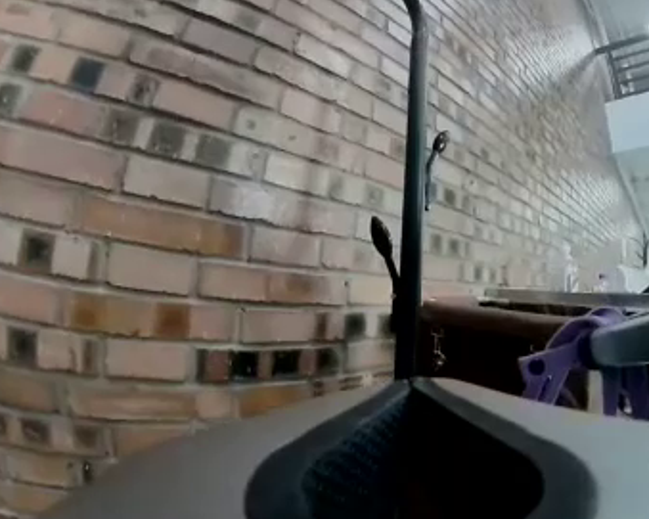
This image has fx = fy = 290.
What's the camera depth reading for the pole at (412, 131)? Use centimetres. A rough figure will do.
30cm
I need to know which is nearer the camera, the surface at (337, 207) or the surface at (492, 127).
the surface at (337, 207)
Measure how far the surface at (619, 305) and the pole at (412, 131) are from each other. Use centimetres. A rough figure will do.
56cm
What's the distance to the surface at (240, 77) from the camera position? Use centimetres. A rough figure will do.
43cm
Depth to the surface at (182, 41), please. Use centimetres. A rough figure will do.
39cm
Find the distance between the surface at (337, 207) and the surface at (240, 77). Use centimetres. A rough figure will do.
28cm
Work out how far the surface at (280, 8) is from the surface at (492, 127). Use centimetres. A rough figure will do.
71cm
